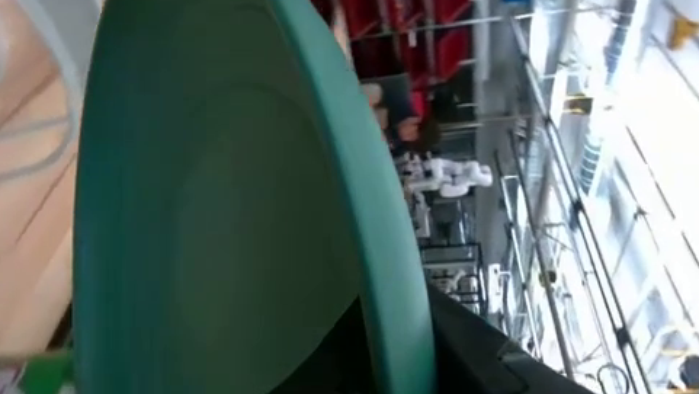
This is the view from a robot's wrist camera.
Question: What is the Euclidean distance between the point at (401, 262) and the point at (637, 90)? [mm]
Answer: 4524 millimetres.

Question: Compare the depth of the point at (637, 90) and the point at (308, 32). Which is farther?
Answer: The point at (637, 90).

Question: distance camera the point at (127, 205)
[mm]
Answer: 211 millimetres.

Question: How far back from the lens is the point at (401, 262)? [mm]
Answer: 73 millimetres.

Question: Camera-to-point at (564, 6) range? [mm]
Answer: 4185 millimetres.

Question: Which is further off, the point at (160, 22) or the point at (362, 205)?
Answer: The point at (160, 22).

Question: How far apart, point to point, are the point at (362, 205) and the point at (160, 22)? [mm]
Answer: 134 millimetres.

